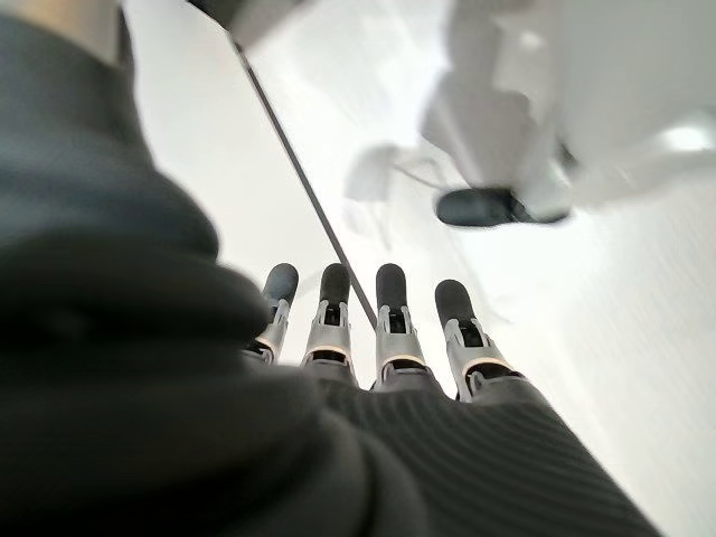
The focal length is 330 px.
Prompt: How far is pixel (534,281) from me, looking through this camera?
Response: 50.7 cm

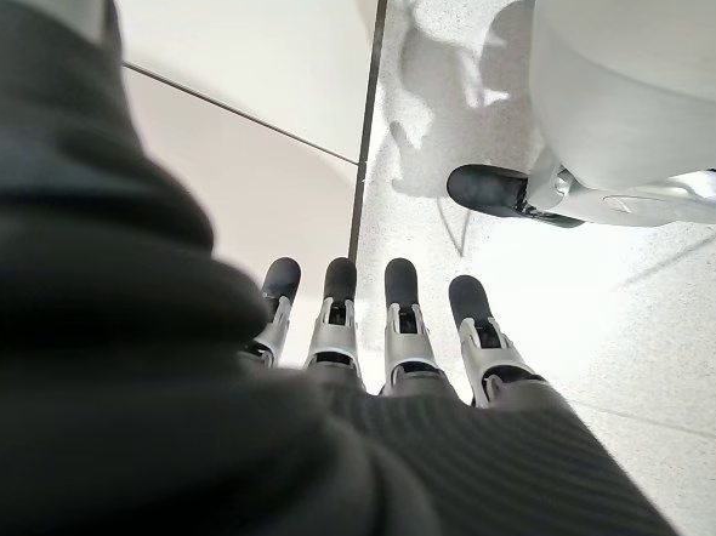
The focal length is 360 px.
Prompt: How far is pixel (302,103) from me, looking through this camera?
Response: 36.8 cm

